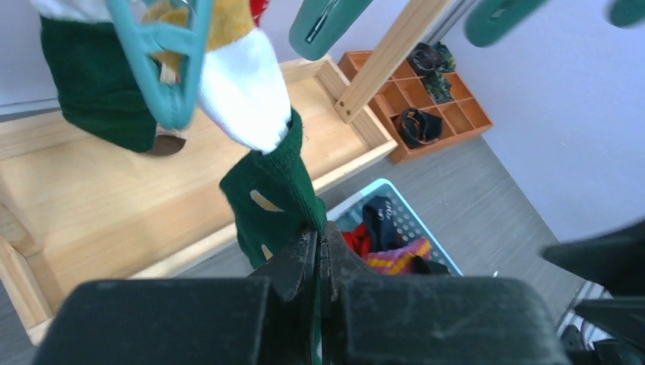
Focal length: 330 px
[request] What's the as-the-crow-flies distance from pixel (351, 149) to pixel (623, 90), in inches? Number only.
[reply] 22.0
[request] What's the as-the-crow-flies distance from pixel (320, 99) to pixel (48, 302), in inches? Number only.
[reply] 20.5
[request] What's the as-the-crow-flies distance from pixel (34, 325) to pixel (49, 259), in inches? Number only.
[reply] 3.5
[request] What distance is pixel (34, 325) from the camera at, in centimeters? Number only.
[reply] 29.3
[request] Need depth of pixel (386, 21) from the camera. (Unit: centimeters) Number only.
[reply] 69.2
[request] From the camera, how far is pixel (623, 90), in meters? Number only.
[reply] 0.650
